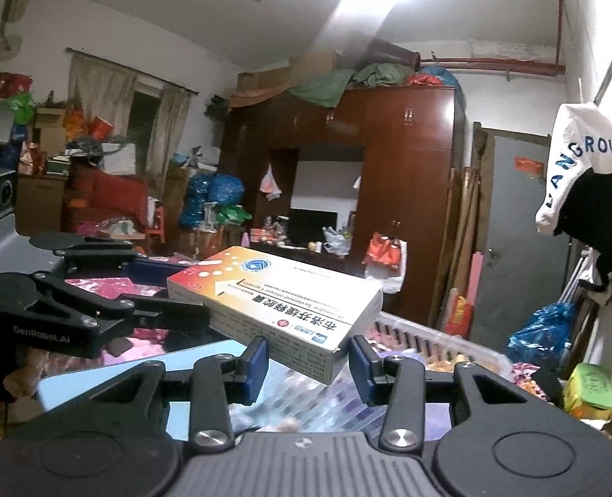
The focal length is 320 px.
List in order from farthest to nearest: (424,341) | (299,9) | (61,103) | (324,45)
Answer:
(324,45) → (299,9) → (61,103) → (424,341)

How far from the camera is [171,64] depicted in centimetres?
340.7

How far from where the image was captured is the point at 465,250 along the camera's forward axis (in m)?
2.527

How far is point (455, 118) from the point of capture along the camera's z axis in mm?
2336

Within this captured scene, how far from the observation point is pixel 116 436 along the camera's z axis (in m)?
0.048

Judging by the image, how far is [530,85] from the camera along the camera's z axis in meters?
2.311

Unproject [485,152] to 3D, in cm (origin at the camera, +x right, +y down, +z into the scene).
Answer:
(163.6, -89.6, 255.8)

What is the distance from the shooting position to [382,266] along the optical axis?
255.5cm

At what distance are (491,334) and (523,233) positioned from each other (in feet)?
2.875

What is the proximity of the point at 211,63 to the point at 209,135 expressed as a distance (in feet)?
3.529

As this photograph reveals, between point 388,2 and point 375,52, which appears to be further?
point 375,52

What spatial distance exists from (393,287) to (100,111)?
3494 mm

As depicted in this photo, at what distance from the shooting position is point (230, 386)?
0.321ft

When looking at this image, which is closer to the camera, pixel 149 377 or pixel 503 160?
pixel 149 377

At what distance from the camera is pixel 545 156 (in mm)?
2105

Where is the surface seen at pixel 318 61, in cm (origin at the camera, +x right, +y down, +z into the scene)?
(13.1, -201.9, 309.4)

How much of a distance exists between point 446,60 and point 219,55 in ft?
9.818

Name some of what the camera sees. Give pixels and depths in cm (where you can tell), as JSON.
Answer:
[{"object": "wardrobe", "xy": [400, 193], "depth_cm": 256.0}, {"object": "white plastic basket", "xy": [434, 345], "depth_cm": 38.5}, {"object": "blue table", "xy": [72, 390]}]
